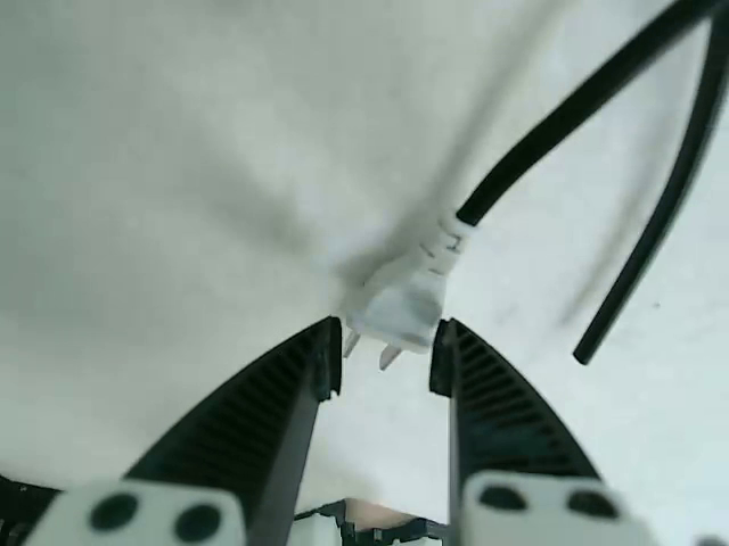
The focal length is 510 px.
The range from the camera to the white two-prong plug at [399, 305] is 12.6 cm.
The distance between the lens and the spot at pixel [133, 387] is 16.8 cm.
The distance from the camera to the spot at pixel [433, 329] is 13.1 cm.
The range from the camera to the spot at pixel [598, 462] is 19.5 cm.
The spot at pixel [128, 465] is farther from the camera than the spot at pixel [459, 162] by 9.6 cm.
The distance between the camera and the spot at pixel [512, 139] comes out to 10.5 cm.
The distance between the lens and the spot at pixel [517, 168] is 10.2 cm.
